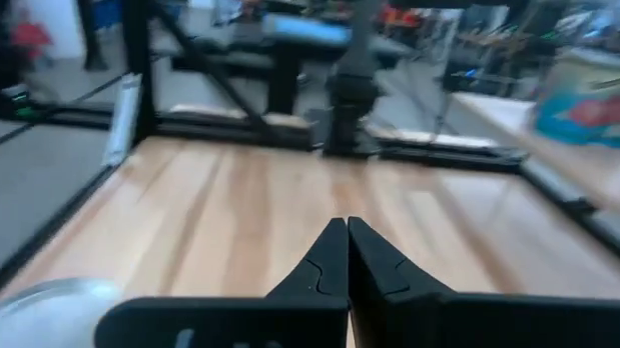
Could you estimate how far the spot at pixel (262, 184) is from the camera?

Close to 50.2 centimeters.

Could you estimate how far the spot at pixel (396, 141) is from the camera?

Close to 67.0 centimeters.

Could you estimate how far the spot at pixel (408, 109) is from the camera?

Close to 318.5 centimeters.

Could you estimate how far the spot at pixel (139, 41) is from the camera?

Close to 50.8 centimeters.

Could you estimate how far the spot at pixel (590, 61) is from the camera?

Close to 36.4 centimeters.

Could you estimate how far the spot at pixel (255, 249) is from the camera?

Close to 37.9 centimeters.

